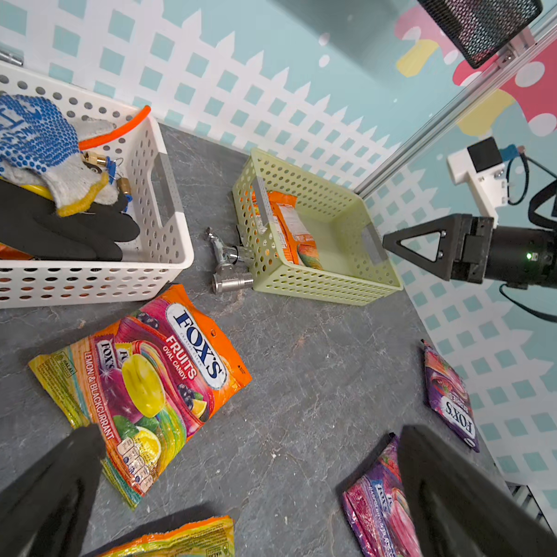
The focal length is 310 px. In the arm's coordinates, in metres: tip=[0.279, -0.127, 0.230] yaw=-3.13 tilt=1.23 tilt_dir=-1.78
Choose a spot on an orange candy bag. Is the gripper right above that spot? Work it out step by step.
Orange candy bag: pixel (146, 378)
Where the gripper would land: (89, 507)
Offset right in the picture ≈ 0.015 m
Offset up in the picture ≈ 0.088 m
Picture right, in the arm's axes = (cos(yaw), sin(yaw)) = (cos(-3.13), sin(-3.13)) = (-1.000, -0.012)
Picture up, in the arm's axes = (-sin(yaw), cos(yaw)) = (0.012, -1.000)
Move = offset right · picture right + offset up · picture up = 0.015 · (-1.000, -0.012) + 0.088 · (0.012, -1.000) = (-0.014, -0.088) m
Target = tip + move = (0.279, -0.127) + (-0.014, -0.088) = (0.265, -0.215) m
Length of the move = √((-0.014)² + (-0.088)²) = 0.089 m
Lined up (within 0.02 m)? 0.089 ≥ 0.02, so no
